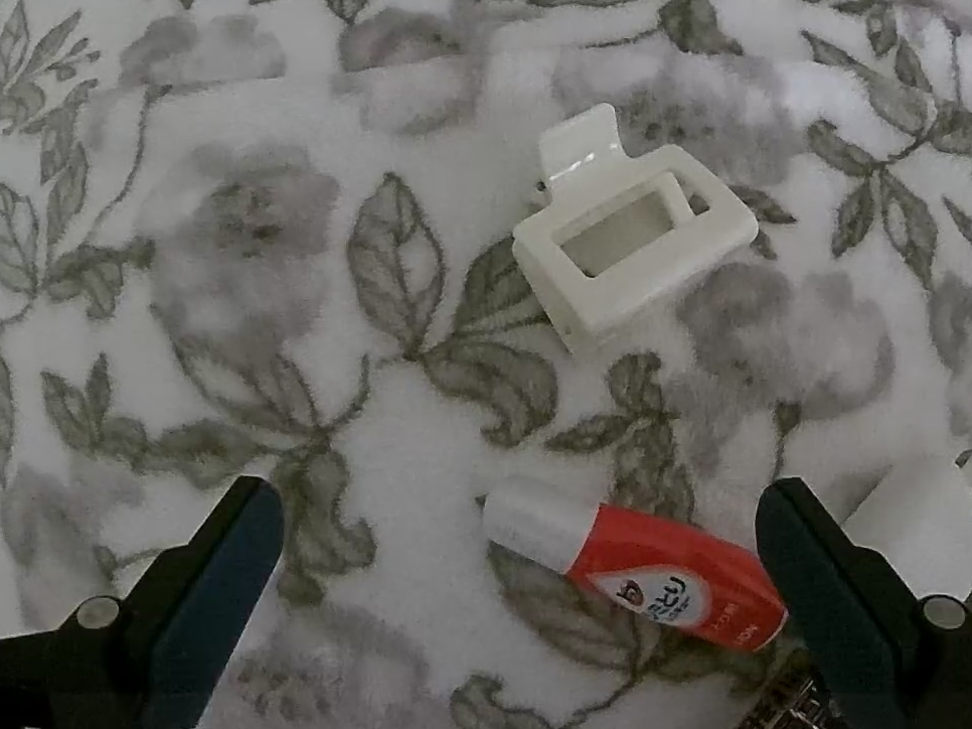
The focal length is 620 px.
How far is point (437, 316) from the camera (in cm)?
15.8
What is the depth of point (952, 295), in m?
0.17
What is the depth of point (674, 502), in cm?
14.9
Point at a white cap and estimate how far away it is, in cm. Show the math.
Position in the image: (531, 519)
Edges: (485, 500), (586, 542)
Size in pixels = √((586 - 485)² + (542 - 500)²) = 109 px
Real size ≈ 2.5 cm
Depth = focal length · real size / size in pixels = 620 · 2.5 / 109 = 14.2 cm
